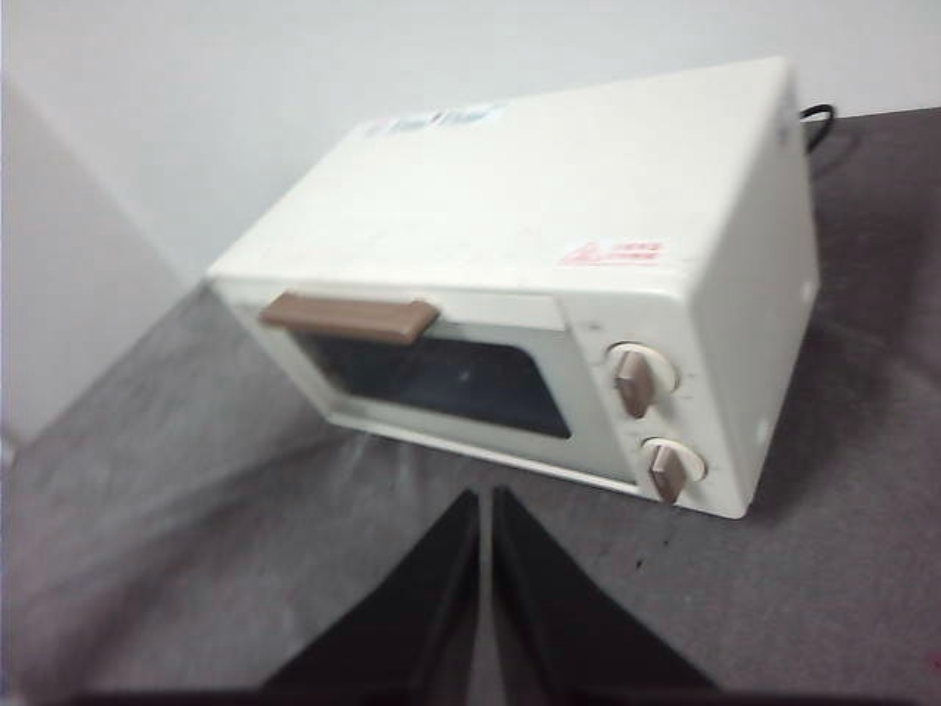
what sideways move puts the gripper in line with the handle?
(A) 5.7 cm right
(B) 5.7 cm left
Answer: B
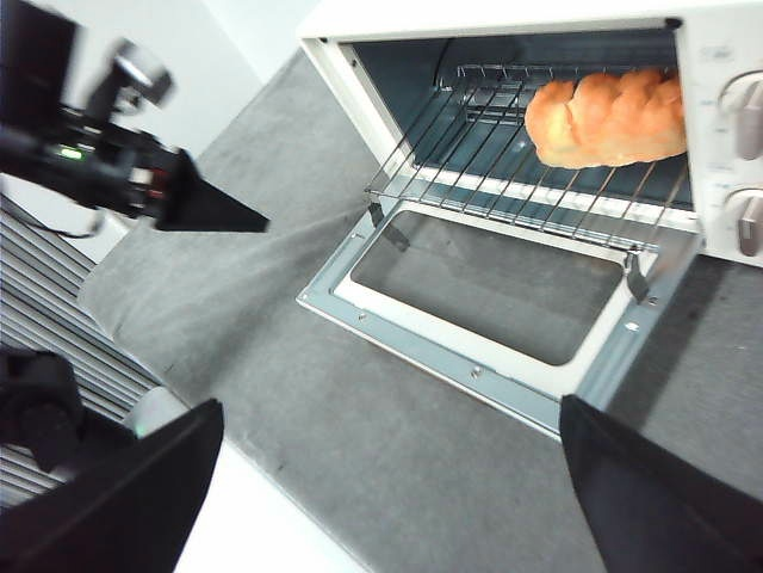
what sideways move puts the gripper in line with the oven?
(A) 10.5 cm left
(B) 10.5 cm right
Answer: B
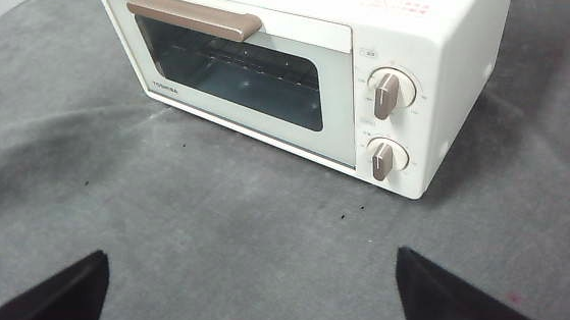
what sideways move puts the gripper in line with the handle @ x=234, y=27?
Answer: 1.5 cm left
